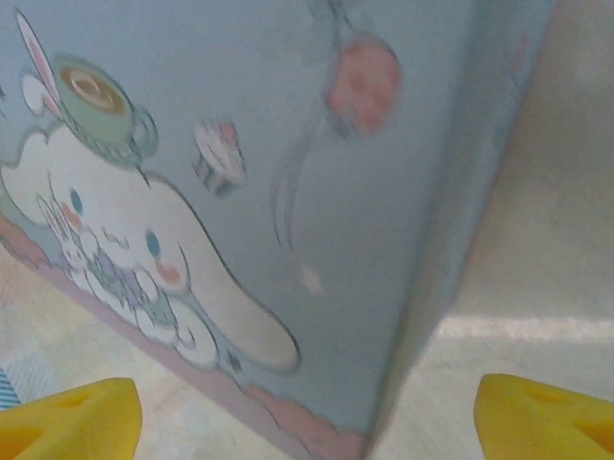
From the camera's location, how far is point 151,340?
0.442 feet

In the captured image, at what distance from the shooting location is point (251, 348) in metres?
0.106

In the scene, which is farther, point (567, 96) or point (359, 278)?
point (567, 96)

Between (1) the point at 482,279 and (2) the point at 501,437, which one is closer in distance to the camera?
(2) the point at 501,437

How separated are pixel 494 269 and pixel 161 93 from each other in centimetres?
11.3

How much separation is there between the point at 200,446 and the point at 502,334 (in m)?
0.262

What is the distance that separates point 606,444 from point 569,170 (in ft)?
0.245

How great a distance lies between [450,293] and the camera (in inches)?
5.97

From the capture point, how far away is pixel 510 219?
0.132 meters

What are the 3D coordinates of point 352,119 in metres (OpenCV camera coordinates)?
(0.007, -0.018, 0.069)

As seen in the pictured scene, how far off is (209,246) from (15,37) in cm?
7.9

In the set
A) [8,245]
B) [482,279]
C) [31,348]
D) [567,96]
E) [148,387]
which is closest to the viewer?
[567,96]

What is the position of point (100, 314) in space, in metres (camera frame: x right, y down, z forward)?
(-0.073, 0.030, 0.149)

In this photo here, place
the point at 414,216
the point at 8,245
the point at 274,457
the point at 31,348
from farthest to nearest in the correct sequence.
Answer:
the point at 31,348, the point at 274,457, the point at 8,245, the point at 414,216

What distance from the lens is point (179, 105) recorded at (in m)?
0.088

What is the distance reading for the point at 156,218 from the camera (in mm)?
108

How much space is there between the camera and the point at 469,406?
0.166m

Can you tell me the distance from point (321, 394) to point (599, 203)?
91mm

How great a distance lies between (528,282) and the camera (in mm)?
136

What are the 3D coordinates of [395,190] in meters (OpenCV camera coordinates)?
(0.014, -0.006, 0.070)

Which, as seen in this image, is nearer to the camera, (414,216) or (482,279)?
(414,216)

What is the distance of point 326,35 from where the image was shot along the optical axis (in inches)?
2.58
